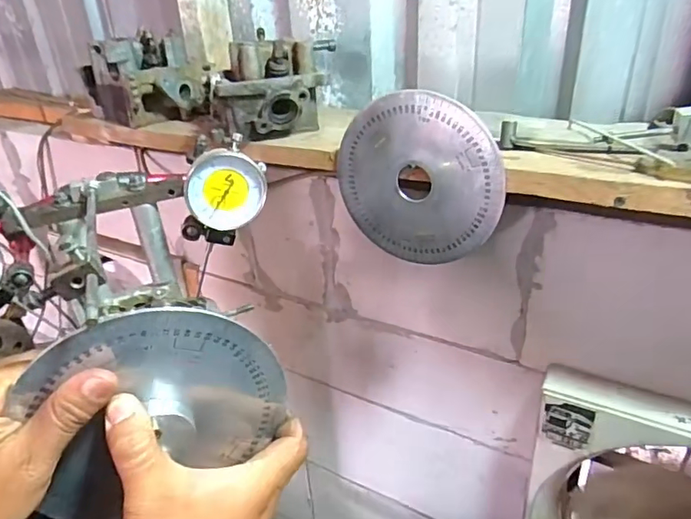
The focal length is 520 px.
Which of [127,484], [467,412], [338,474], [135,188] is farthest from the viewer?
[338,474]

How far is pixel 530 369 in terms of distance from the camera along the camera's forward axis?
0.613 m

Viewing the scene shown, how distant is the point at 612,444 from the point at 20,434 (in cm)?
53.9

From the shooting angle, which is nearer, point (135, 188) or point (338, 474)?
point (135, 188)

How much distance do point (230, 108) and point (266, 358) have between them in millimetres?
329

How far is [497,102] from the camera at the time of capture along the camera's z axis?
62.4cm

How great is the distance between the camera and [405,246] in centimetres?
52.4

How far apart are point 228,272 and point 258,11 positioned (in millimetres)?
398

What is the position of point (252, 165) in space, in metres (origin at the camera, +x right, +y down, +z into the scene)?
(-0.066, -0.067, 0.370)

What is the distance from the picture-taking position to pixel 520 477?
2.170ft

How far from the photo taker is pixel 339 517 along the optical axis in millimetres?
1003

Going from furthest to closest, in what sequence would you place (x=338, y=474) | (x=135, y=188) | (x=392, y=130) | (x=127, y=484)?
(x=338, y=474) → (x=392, y=130) → (x=135, y=188) → (x=127, y=484)

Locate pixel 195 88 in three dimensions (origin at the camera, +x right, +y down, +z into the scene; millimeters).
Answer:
(-201, -229, 698)

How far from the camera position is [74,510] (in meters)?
0.321

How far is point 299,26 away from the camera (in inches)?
28.22

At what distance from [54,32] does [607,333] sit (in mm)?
1137

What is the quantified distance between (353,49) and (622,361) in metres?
0.496

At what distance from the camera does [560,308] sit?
568mm

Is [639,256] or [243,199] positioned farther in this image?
[639,256]

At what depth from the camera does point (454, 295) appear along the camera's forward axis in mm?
635

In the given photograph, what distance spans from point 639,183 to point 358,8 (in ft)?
1.411

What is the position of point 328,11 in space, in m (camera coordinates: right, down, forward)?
(-0.023, -0.329, 0.690)

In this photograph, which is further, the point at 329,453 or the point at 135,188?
the point at 329,453
